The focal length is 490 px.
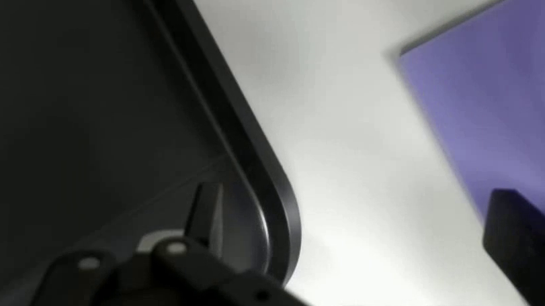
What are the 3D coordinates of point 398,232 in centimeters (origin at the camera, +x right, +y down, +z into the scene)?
(6.1, 3.9, 24.0)

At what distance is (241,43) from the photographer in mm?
244

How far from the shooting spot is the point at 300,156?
0.25 metres

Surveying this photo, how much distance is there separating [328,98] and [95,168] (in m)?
0.11

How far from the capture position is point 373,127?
0.751ft

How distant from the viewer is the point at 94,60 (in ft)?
0.71

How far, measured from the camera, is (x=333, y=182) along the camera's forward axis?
0.25 meters

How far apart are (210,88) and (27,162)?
94mm

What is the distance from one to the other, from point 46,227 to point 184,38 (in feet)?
0.37

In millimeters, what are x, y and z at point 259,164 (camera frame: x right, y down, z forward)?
(-7, 6, 248)

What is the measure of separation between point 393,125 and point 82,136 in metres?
0.14

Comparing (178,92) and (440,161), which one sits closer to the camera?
(440,161)

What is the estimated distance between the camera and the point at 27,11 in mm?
204

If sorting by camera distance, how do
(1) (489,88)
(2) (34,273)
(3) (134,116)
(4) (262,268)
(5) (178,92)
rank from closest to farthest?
(2) (34,273), (1) (489,88), (3) (134,116), (5) (178,92), (4) (262,268)

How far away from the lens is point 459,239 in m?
0.23

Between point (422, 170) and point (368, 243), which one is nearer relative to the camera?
point (422, 170)

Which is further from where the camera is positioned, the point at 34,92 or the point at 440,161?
the point at 440,161

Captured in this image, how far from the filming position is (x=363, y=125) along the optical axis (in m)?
0.23

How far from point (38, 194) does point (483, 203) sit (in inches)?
7.22

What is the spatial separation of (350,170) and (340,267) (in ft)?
0.18

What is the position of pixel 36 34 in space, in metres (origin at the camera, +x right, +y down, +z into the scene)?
(-0.098, -0.049, 0.203)

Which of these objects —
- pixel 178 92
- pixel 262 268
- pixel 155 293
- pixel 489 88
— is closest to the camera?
pixel 155 293

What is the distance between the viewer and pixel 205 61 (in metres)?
0.24
